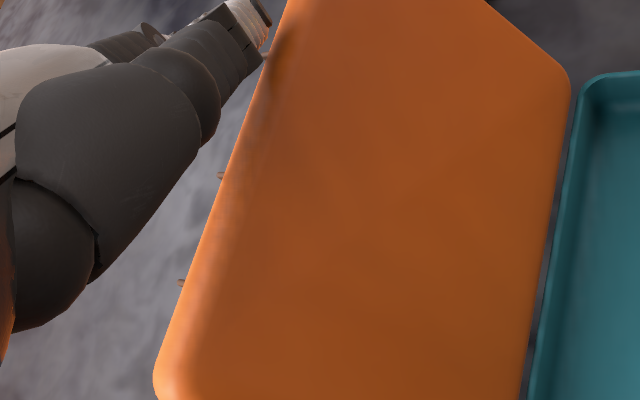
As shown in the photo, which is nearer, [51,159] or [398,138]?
[51,159]

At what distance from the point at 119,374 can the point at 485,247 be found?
24.9 cm

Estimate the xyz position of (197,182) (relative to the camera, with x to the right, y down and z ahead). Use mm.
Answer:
(-80, -11, 388)

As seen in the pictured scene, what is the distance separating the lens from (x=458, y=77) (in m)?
0.198

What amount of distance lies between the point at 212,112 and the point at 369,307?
0.254ft

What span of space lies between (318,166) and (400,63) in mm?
47

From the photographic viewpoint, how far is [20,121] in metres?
0.086

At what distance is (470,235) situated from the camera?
7.58 inches

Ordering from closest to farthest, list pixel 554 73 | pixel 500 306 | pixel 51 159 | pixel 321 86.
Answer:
pixel 51 159 → pixel 321 86 → pixel 500 306 → pixel 554 73

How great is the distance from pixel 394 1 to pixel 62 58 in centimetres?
11.0

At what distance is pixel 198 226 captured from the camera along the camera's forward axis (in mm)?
369

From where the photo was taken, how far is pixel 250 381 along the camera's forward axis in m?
0.145

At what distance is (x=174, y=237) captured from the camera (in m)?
0.377

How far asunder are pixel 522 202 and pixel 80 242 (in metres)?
0.163

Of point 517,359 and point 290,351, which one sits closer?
point 290,351

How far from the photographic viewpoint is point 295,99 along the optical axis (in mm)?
161

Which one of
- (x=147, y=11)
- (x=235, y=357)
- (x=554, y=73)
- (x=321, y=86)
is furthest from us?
(x=147, y=11)

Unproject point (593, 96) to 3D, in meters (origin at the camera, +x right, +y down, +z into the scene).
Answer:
(0.109, -0.041, 0.238)

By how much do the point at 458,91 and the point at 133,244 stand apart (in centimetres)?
27.3

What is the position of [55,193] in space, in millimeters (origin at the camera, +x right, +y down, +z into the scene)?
(-37, -1, 82)

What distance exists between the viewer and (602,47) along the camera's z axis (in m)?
0.263

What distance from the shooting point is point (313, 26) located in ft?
0.549
